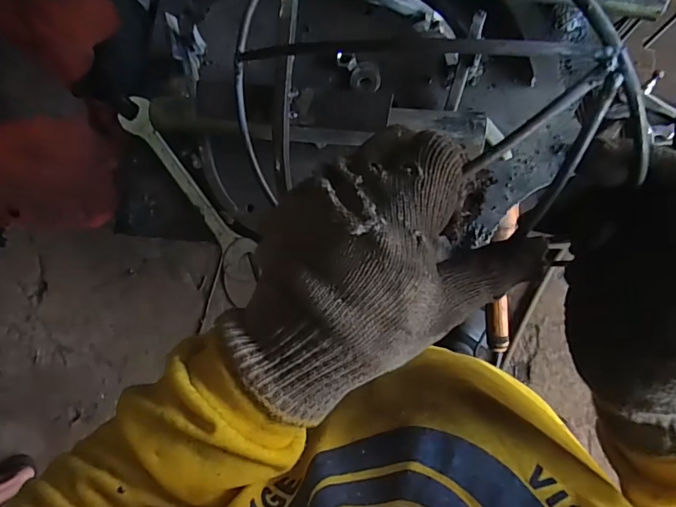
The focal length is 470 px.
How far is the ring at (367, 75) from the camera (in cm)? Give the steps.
Edges: (350, 77), (381, 77)
Real size ≈ 2.8 cm
Size in the image = 381 - 350 = 31 px
Distance from the camera = focal length · real size / size in the image = 470 · 2.8 / 31 = 42.5 cm
